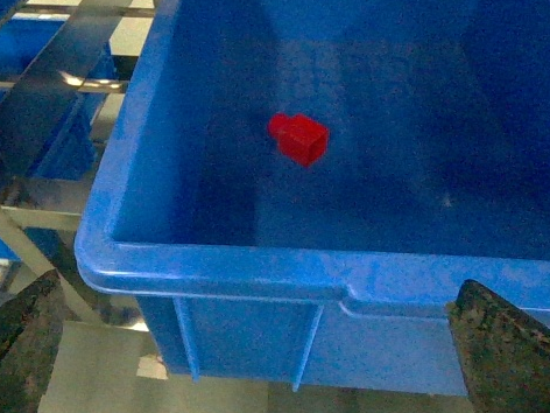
will need to grip the bright red plastic block seen at (302, 138), how wide is it
Give it in inches. Tell me briefly.
Edge to edge, the bright red plastic block seen at (302, 138) spans 1.7 in.
Tell me how long the bright red plastic block seen at (302, 138) is, end to end. Give it in inches. Tell me briefly.
The longest measurement of the bright red plastic block seen at (302, 138) is around 2.5 in.
Tell me how far into the scene the blue crate seen at (196, 214) sits, measured from the camera. Give it in inches. Tell me briefly.
The blue crate seen at (196, 214) appears at a camera distance of 17.0 in.
